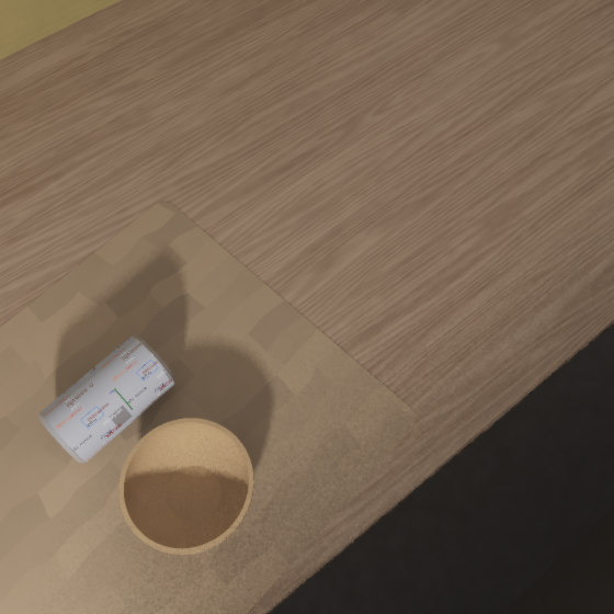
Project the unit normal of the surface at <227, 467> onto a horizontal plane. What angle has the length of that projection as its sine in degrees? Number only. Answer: 41
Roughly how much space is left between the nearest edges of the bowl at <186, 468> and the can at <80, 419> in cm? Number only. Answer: 3
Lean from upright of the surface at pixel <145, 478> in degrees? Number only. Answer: 40
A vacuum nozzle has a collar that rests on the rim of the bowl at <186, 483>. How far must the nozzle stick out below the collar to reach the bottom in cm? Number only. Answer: 5
